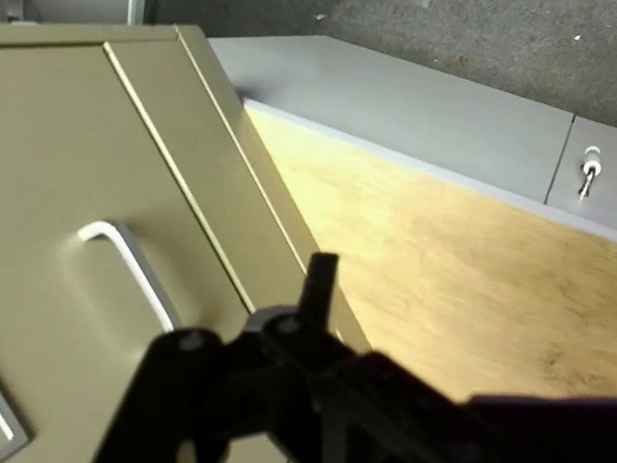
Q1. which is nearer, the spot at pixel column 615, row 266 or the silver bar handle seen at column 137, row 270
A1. The silver bar handle seen at column 137, row 270.

